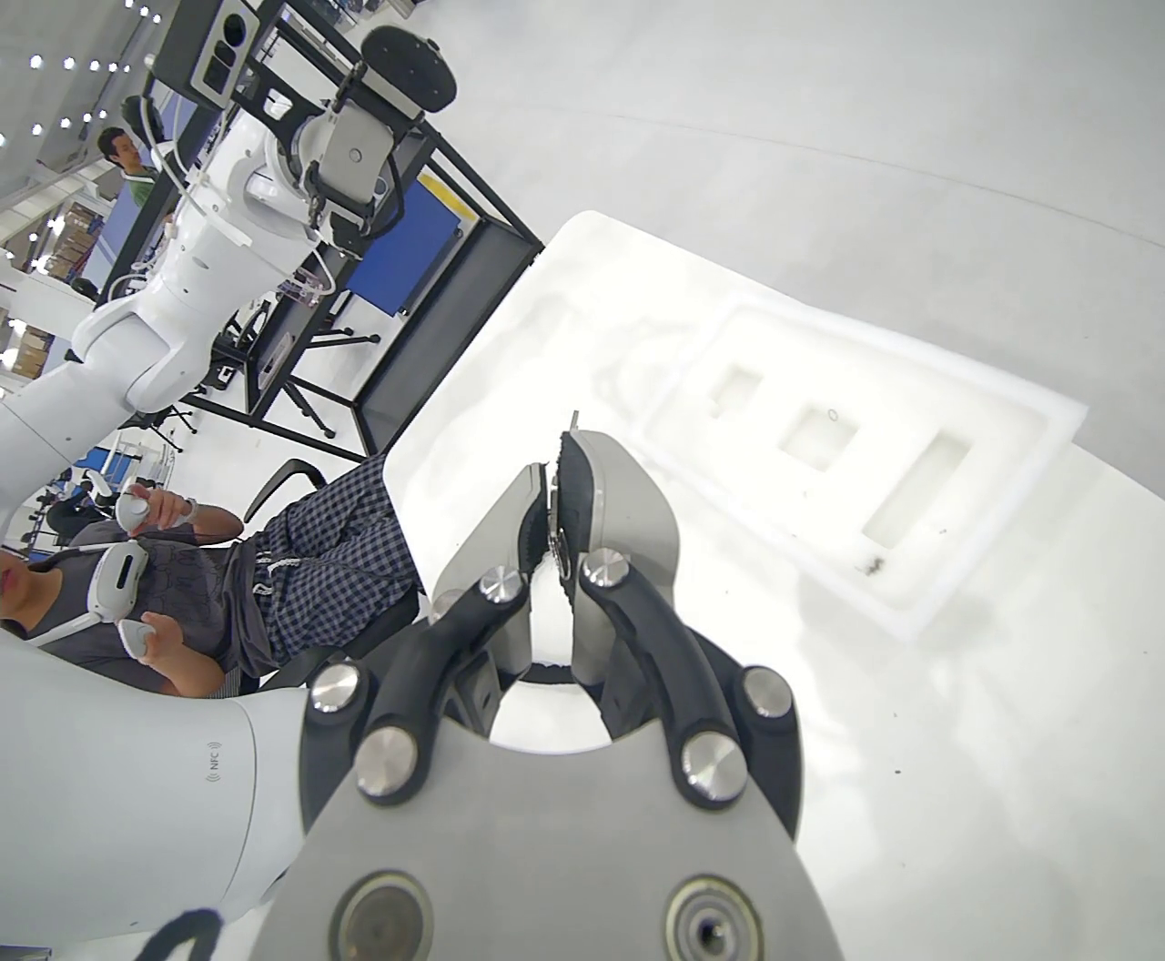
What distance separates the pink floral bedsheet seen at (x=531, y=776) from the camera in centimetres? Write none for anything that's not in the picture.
none
